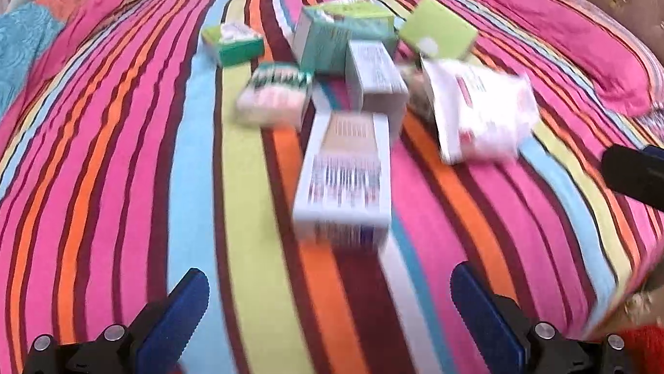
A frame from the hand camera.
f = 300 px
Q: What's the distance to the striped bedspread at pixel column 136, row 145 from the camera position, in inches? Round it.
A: Roughly 8 in from the viewpoint.
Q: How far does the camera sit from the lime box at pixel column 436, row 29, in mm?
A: It's 210 mm away.
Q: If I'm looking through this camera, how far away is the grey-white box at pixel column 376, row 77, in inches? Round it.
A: It's about 7 in away.
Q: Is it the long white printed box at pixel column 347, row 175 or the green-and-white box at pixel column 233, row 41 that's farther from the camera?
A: That's the green-and-white box.
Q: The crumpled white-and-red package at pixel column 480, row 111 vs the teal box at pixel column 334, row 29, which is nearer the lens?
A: The crumpled white-and-red package is nearer.
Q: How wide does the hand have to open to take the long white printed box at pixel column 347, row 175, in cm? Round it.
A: Around 5 cm across.
